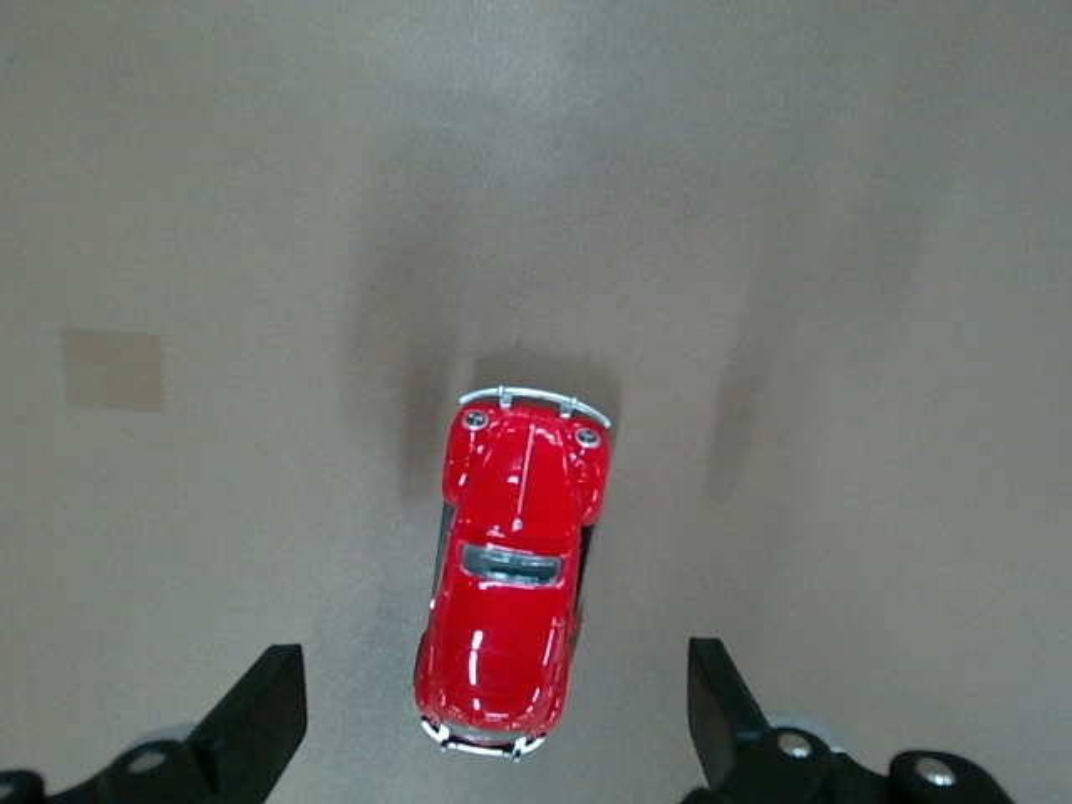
the toy near (526, 464) width across: 4.1cm
lens-to-toy near (526, 464) distance: 17.4cm
